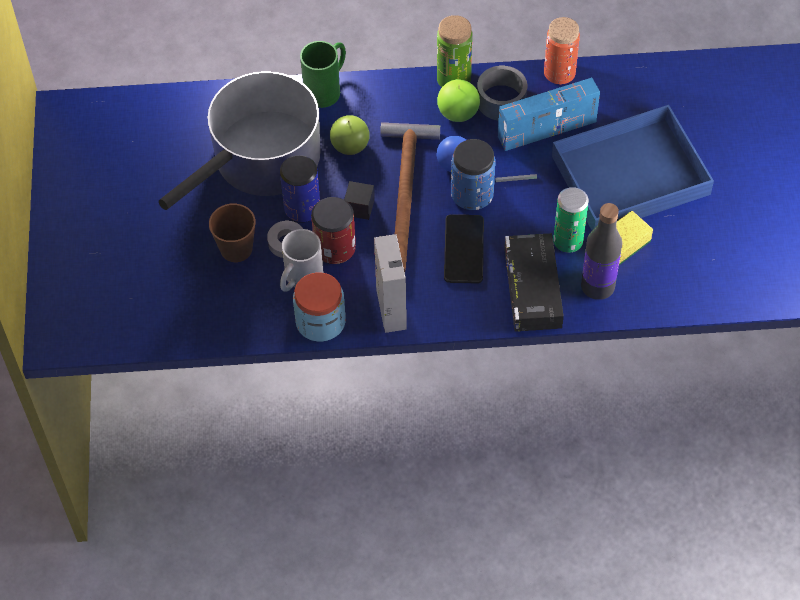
depth of the surface at (578, 125) = 10.9 feet
depth of the mug @ (300, 257) = 10.4 feet
estimated 3D distance, the hammer @ (407, 173) to the mug @ (300, 257) = 0.8 feet
lens-to-cube @ (360, 199) distance = 10.5 feet
the hammer @ (407, 173) camera depth = 10.6 feet
direct distance the surface at (248, 287)–the cube @ (360, 199) = 0.8 feet
distance the jar @ (561, 50) to the surface at (83, 346) = 3.4 feet
the jar @ (561, 50) or the surface at (599, 49) in front = the jar @ (561, 50)
